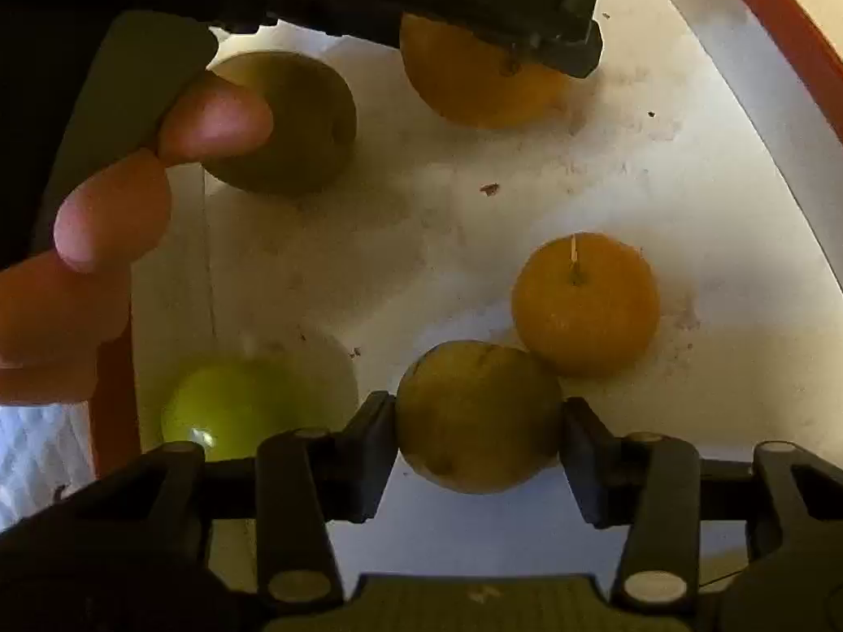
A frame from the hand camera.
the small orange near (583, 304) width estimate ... 4.3 centimeters
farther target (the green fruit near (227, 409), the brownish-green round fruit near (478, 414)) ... the green fruit
